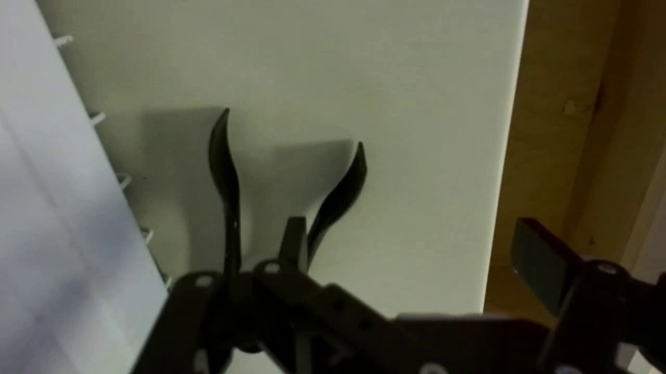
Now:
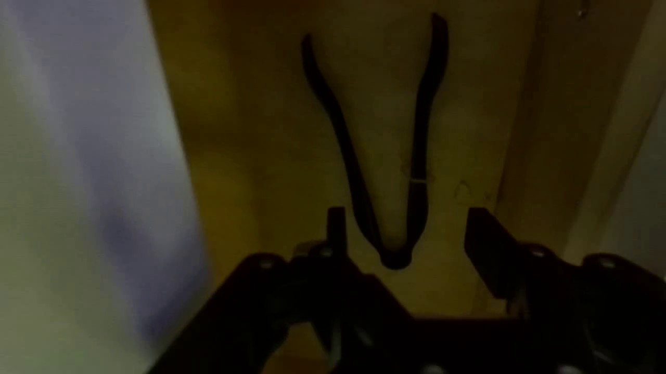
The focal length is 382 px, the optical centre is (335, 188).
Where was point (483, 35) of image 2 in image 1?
out of view
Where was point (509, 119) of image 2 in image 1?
[608, 47]
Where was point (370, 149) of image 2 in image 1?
hidden
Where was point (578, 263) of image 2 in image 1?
on the gripper
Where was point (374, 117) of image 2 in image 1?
hidden
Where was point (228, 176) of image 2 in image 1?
hidden
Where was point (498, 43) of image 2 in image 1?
out of view
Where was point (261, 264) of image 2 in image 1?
on the gripper
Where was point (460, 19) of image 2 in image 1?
out of view
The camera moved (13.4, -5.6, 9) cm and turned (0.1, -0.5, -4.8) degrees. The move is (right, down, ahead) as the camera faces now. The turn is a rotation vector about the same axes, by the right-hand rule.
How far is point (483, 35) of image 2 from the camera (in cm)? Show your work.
Same point in image 1: out of view, so can't triangulate
Depth by eye ~ 20.2 cm
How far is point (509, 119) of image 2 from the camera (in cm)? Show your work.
Same point in image 1: (608, 47)
Lens distortion: small
Without the rotation = (608, 47) rotated by (-0.1, 0.5, 4.8) degrees = (624, 70)
Disparity in x = 624 - 509 = 115 px
Pixels from centre = 624 - 335 = 289 px
Depth = (focal length * move right - pixels from centre * move ahead) / disparity = (382 * 13.4 - 289 * 9) / 115 = (5118.8 - 2601) / 115 = 2517.8 / 115 = 21.9 cm
